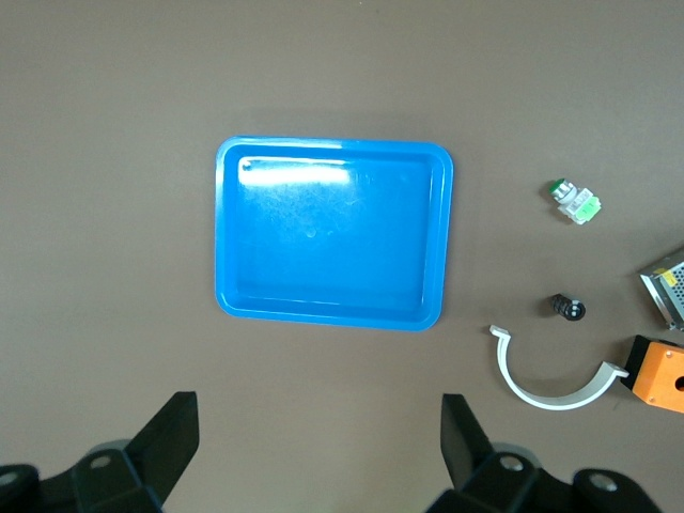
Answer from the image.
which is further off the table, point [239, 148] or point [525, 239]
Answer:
It's point [239, 148].
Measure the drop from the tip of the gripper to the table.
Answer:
I'd estimate 460 millimetres.
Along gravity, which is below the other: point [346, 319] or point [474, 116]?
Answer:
It's point [474, 116].
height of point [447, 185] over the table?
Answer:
Its height is 27 millimetres.
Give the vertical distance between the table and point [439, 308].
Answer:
Its height is 26 millimetres.
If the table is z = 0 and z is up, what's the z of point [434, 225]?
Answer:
It's 15 millimetres up.
